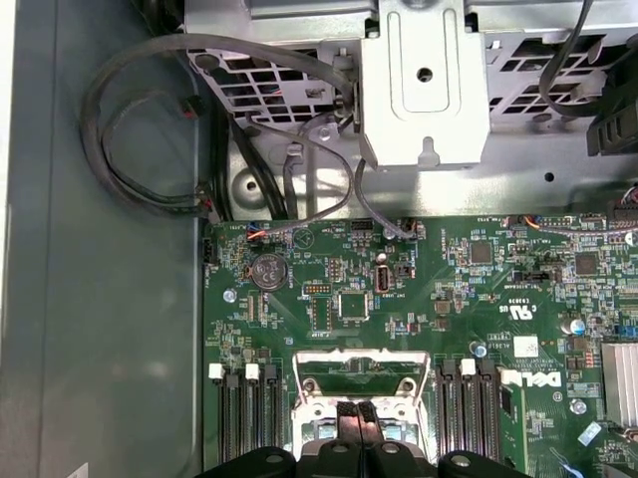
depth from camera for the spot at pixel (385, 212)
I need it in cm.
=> 24.3
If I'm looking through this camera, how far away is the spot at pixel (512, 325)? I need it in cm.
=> 22.2
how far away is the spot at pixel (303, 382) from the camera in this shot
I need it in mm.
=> 223
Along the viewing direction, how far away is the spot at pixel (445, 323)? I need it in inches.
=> 8.8
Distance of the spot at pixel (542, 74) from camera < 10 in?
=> yes
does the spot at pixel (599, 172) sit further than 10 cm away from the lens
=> yes
